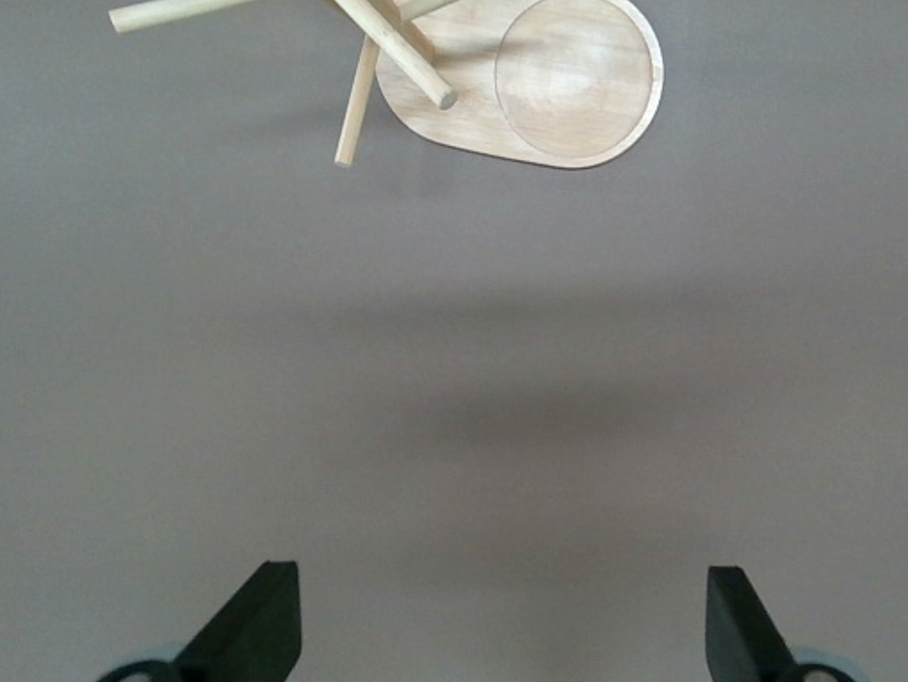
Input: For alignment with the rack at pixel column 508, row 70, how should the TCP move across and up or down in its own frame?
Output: 2.2 cm left and 21.5 cm up
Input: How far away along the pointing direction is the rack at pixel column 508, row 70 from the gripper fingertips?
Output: Approximately 36.9 cm
